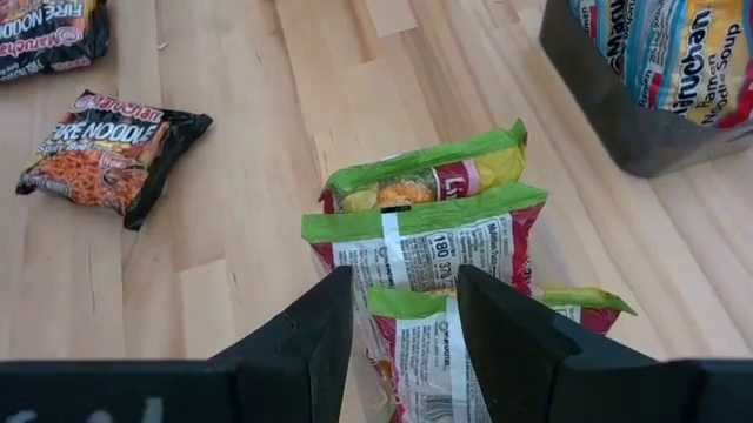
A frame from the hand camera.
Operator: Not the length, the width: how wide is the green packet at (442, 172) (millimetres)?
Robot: Approximately 26 millimetres
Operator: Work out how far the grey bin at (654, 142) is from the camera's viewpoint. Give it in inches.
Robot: Approximately 10.5 inches
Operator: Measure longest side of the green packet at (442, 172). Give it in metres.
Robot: Approximately 0.104 metres
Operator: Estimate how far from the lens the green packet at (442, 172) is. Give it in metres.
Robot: Approximately 0.189 metres
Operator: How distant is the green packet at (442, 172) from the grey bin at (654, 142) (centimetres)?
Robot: Approximately 18.4 centimetres
